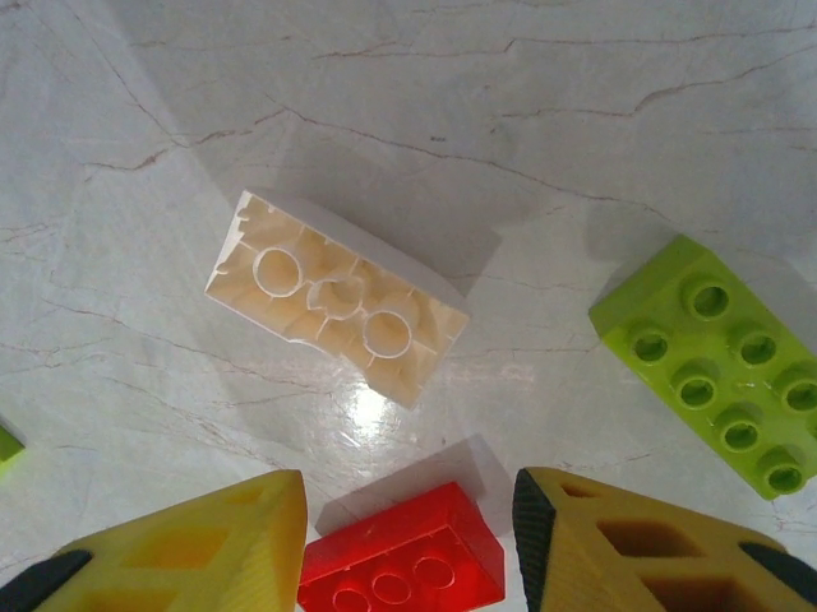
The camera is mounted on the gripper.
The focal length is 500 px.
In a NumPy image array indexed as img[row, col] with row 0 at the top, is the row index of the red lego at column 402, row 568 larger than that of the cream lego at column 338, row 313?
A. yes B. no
A
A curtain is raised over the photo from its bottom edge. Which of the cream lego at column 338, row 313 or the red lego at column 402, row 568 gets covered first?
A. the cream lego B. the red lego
B
